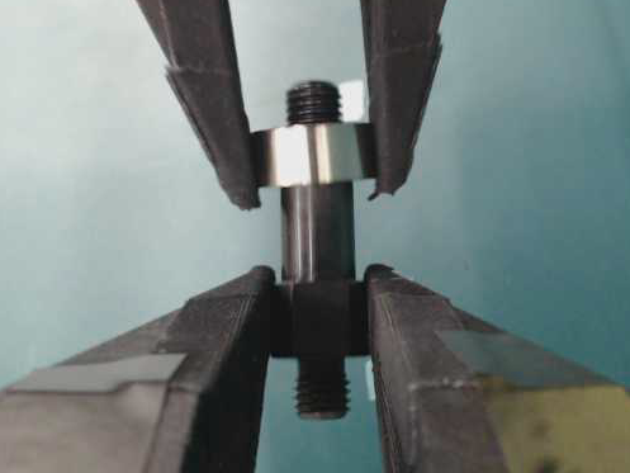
In the comparison between the small thick silvery metal washer near (311, 154) and the spot at (534, 90), the closer to the camera is the small thick silvery metal washer near (311, 154).
Depth-wise, of the short dark grey-black metal shaft near (316, 232) and the spot at (133, 56), the nearer is the short dark grey-black metal shaft near (316, 232).
As the crow flies, the spot at (133, 56) to the short dark grey-black metal shaft near (316, 232) is 6.9 inches.
The range offset of the spot at (585, 67) beyond the spot at (315, 173) is 4.9 inches.
Relative to the camera, the spot at (420, 259) sits at a depth of 10.0 inches.
The estimated depth of the spot at (463, 269) from the camera is 9.9 inches.
The spot at (514, 274) appears at a camera distance of 9.8 inches.
